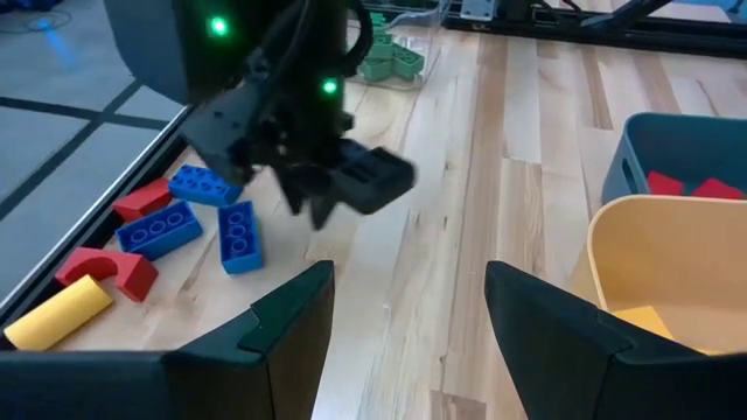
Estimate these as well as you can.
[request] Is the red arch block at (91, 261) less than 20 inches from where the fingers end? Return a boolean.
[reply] true
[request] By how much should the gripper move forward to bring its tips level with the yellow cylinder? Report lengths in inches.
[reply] 5.5 inches
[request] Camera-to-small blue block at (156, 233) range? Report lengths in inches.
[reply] 13.2 inches
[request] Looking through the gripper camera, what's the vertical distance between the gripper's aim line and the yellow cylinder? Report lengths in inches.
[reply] 4.5 inches down
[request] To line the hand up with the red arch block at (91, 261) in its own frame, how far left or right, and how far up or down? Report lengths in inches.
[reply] 9.8 inches left, then 3.5 inches down
